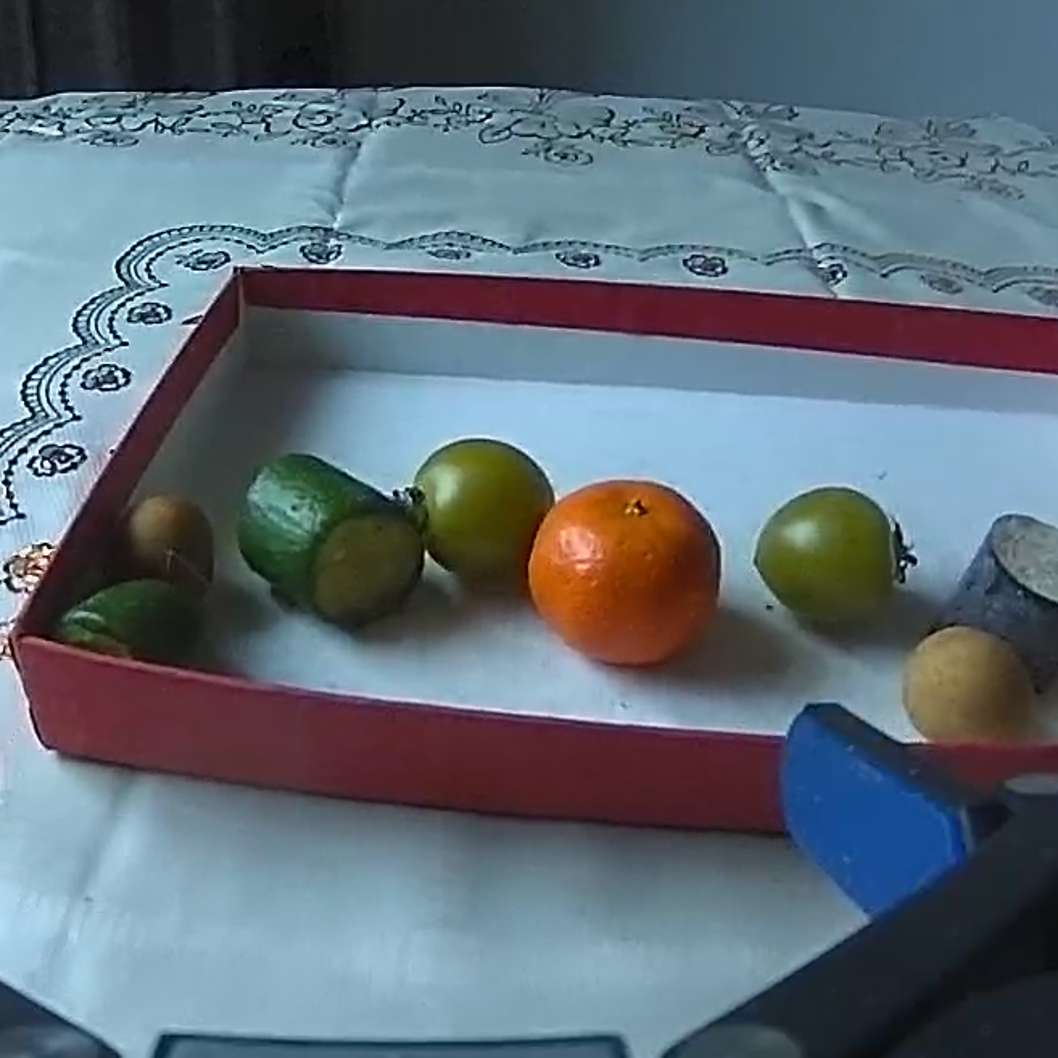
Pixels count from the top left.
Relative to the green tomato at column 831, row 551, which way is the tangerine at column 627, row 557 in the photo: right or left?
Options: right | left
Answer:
left
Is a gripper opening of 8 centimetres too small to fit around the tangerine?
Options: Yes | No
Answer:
No
